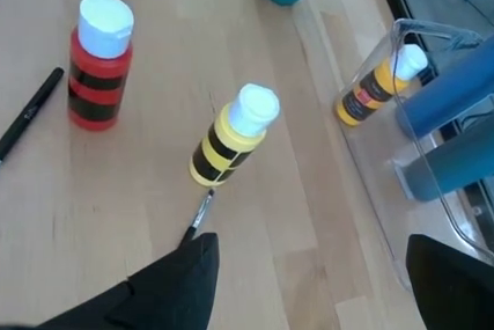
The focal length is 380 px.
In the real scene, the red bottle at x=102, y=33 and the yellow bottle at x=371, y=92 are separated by 10 inches, point to point.
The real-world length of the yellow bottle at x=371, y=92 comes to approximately 4 inches.
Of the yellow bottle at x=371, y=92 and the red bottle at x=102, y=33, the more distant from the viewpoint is the yellow bottle.
